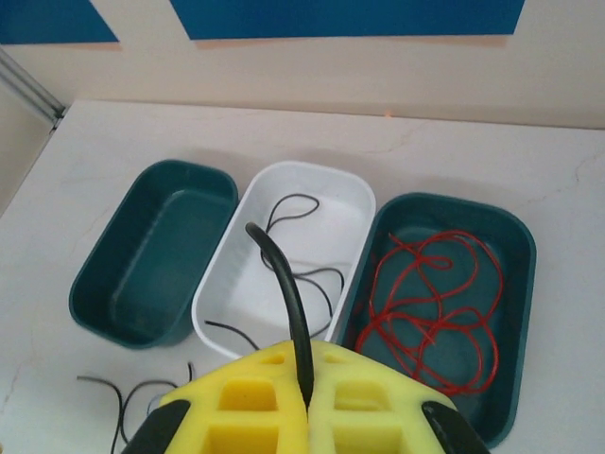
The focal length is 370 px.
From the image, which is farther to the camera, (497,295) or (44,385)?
(44,385)

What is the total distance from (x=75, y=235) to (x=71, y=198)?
76 mm

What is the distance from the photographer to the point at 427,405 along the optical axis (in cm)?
6.3

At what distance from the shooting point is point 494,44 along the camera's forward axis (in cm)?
42.4

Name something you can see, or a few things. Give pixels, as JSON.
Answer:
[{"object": "held cable", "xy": [285, 285]}, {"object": "red cables", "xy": [430, 312]}]

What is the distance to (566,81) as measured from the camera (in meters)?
0.443

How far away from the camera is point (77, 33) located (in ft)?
1.849

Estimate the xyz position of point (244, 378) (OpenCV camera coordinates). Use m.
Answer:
(-0.011, 0.030, 0.072)

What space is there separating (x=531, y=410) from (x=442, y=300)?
0.434ft

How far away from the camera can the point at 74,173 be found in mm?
641

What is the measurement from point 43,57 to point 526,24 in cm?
73.0

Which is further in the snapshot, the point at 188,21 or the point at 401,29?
the point at 188,21

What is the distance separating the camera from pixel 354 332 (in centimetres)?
40.6

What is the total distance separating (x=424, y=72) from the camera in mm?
482

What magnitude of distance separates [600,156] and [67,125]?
85.9 centimetres

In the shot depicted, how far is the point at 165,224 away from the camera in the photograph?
550 millimetres

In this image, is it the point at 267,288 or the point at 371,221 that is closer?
the point at 371,221

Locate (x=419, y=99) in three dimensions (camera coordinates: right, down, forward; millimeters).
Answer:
(168, -180, 524)
